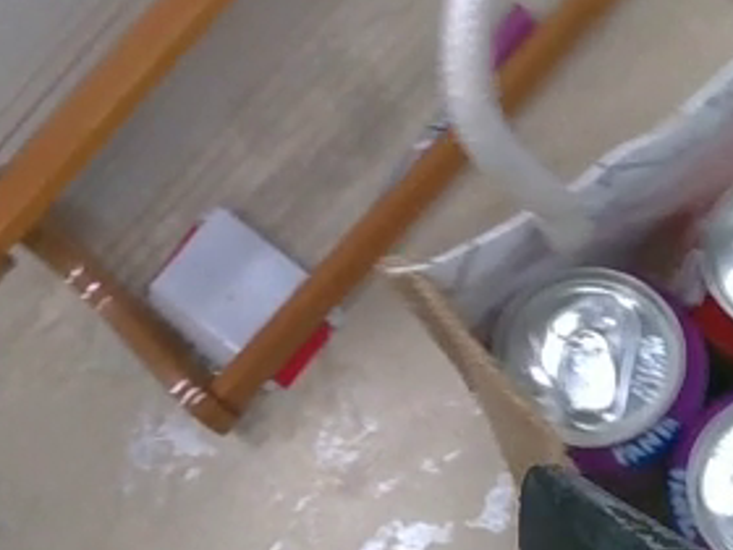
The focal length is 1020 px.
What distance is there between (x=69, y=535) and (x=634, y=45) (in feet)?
1.11

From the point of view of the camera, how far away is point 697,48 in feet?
1.47

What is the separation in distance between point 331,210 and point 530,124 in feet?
0.32

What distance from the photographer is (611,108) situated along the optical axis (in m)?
0.45

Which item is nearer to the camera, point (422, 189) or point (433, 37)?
point (422, 189)

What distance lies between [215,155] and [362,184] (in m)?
0.08

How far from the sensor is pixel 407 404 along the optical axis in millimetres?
437

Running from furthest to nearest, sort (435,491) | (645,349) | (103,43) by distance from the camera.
(435,491) → (103,43) → (645,349)

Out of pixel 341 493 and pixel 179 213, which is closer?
pixel 341 493

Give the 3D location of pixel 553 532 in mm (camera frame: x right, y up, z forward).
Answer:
(24, -34, 134)

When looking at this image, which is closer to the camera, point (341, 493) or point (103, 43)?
point (103, 43)

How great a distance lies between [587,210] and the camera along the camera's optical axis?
0.29 m

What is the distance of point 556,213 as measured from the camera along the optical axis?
27.3cm

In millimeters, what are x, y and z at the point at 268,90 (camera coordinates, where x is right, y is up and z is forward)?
(-49, 91, 505)

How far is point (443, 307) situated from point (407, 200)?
0.16m

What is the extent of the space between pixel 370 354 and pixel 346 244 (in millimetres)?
51

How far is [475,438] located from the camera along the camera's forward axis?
16.70 inches

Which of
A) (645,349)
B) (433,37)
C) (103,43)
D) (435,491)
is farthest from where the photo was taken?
(433,37)

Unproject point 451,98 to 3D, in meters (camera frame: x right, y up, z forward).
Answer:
(0.018, 0.038, 0.226)

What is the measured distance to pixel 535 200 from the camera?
0.856ft

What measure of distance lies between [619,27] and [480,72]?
26.3 cm

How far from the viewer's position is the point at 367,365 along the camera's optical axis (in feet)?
1.47

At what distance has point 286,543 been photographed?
17.05 inches
